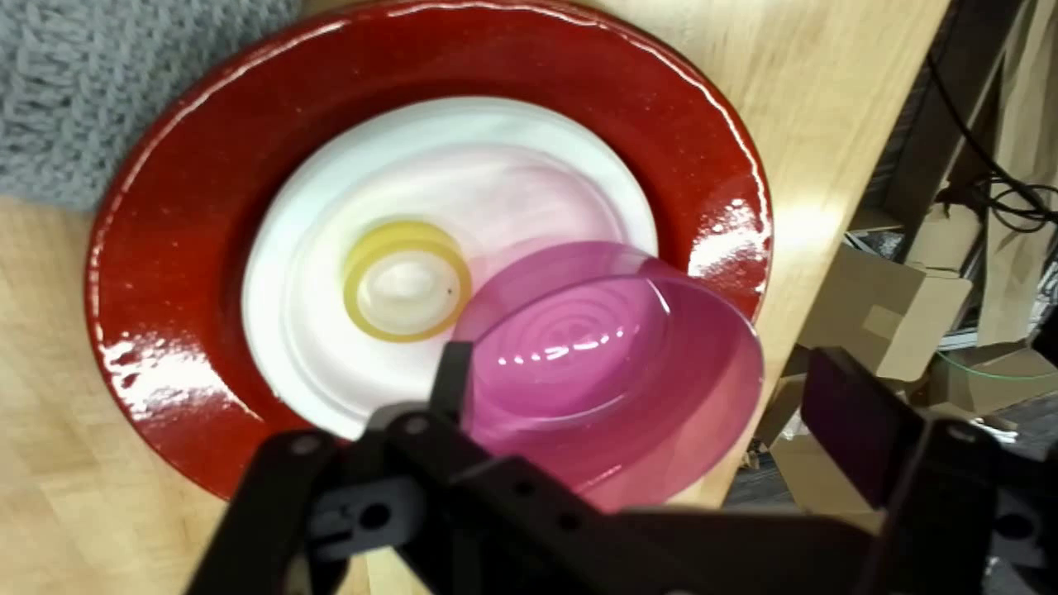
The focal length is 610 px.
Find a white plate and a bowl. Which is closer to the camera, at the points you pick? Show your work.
White plate: at (488, 123), depth ≈ 18.9 cm
Bowl: at (607, 380), depth ≈ 26.3 cm
Compare the depths: 18.9 < 26.3
Answer: white plate
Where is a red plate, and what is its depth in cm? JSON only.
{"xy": [185, 224], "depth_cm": 19.3}
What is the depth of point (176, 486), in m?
0.287
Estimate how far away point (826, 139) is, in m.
0.259
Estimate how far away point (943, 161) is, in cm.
136.8
